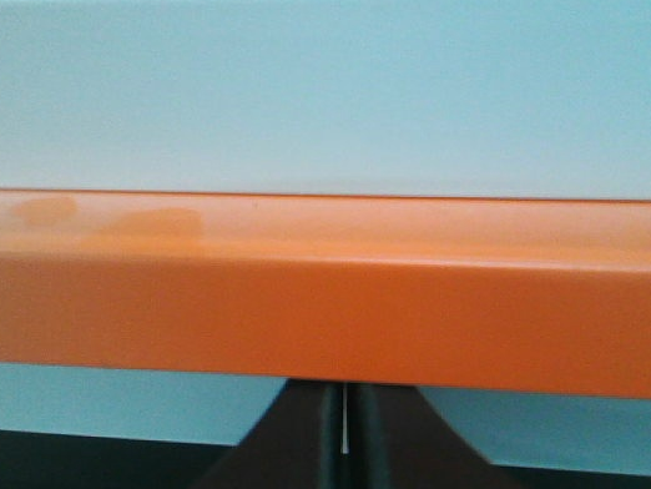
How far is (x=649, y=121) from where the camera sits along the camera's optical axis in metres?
0.096

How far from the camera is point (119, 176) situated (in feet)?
0.383

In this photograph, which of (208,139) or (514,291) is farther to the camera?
(208,139)

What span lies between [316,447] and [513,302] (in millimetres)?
34

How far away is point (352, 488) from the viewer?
0.081 metres

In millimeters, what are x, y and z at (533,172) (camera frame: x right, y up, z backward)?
(35, 12, -103)

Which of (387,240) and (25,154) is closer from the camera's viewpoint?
(387,240)

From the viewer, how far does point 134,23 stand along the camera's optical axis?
0.102m

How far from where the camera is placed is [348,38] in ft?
0.317

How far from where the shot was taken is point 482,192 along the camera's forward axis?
106mm

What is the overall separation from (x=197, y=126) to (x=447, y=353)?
5.8cm

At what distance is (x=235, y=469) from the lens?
0.241 ft

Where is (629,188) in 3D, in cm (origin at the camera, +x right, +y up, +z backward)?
(5.1, 0.9, -10.2)

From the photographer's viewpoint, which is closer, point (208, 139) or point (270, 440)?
point (270, 440)

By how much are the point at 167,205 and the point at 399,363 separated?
0.165 feet

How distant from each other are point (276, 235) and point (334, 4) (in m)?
0.037

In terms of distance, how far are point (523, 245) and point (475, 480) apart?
0.036 meters

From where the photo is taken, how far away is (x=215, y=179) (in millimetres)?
113

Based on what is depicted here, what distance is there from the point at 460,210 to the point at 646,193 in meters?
0.031

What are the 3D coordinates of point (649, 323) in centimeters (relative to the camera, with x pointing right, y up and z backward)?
(4.5, -1.1, -8.6)

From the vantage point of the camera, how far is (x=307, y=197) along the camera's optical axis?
11.2 centimetres
